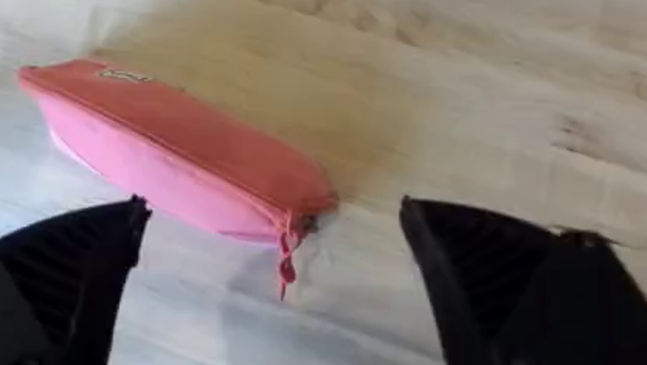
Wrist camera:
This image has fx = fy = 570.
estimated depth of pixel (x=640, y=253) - 44.1 centimeters
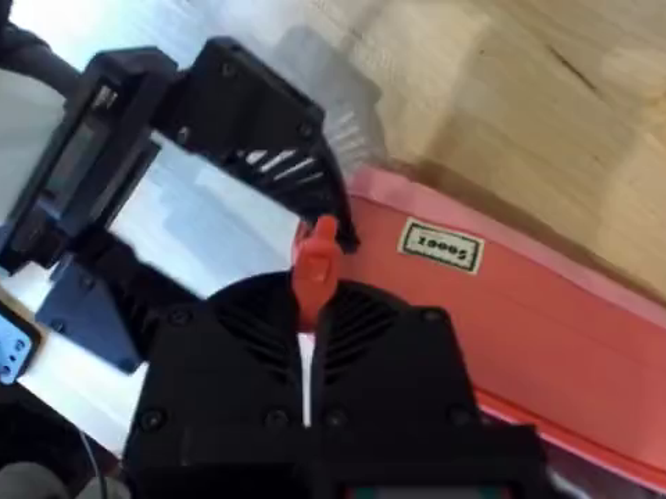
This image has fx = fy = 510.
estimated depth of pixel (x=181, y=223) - 32.4 centimeters
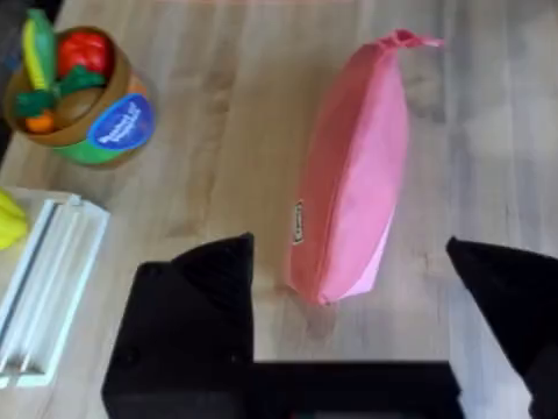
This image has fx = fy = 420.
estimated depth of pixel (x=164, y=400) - 9.3 centimeters
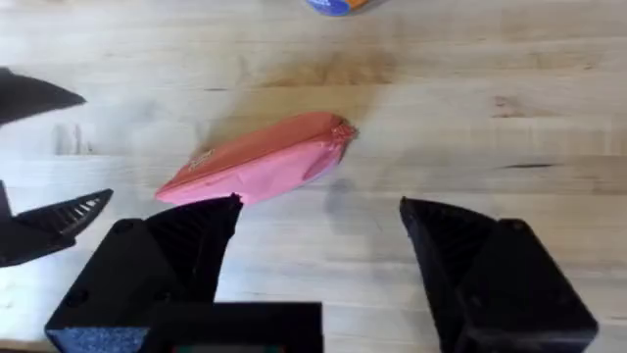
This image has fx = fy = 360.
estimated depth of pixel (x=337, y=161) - 45.8 centimeters
